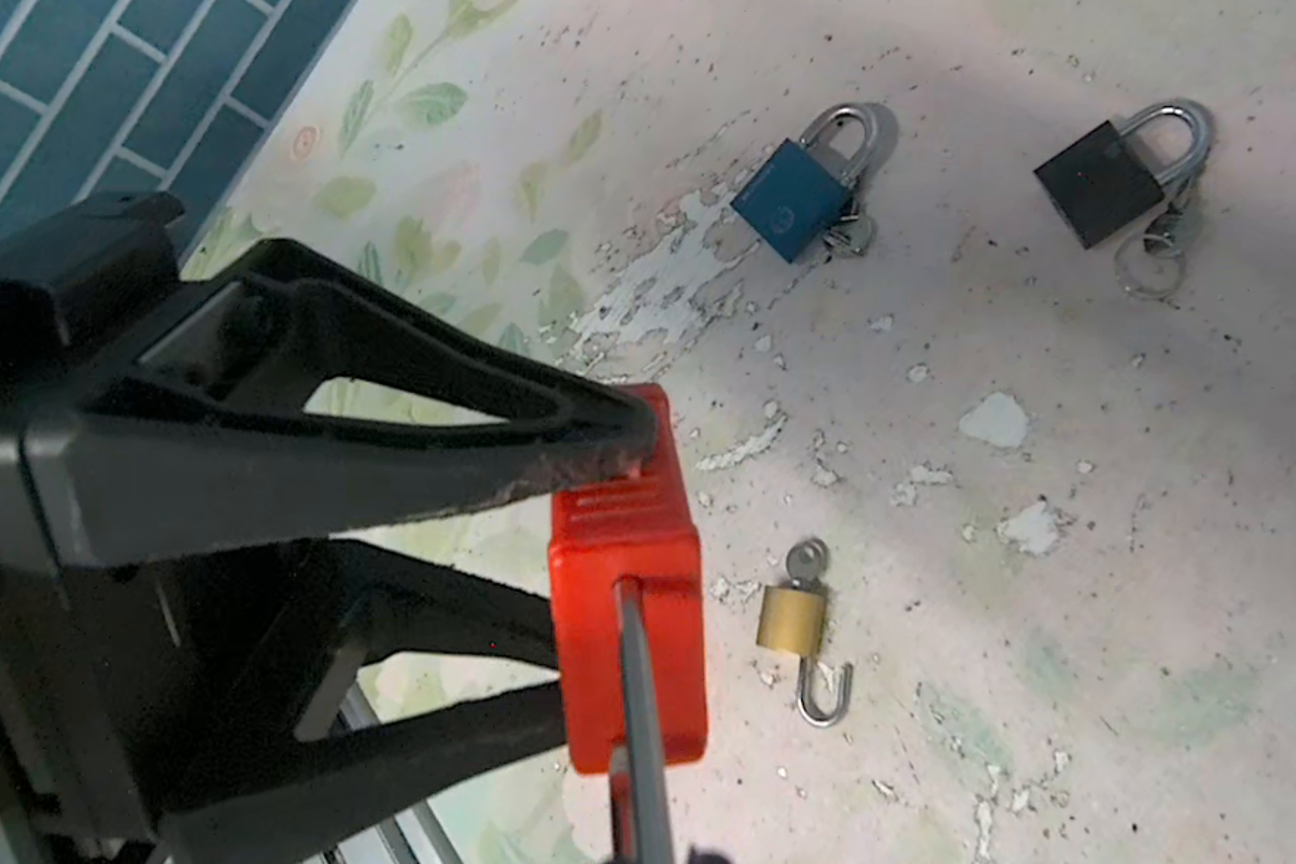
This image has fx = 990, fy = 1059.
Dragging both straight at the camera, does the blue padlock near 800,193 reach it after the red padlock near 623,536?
yes
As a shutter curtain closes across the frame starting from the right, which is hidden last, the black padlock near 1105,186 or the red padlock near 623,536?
the red padlock
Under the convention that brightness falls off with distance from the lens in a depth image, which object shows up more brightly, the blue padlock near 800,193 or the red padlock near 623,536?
the red padlock
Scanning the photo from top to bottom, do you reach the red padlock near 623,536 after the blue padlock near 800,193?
yes
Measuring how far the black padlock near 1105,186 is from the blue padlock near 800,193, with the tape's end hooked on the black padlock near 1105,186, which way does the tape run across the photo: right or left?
left
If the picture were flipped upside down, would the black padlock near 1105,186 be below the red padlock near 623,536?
yes
